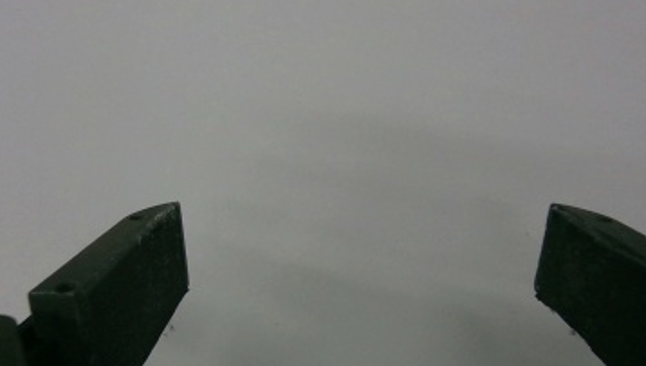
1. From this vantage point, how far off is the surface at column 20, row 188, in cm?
Estimated at 15.0 centimeters.
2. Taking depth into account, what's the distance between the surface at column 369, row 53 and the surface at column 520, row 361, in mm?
Around 142 millimeters.
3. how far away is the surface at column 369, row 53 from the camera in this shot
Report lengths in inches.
Close to 7.4 inches.
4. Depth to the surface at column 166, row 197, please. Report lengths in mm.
The depth is 144 millimeters.
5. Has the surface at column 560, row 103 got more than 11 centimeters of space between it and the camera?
yes
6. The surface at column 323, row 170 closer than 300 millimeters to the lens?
yes
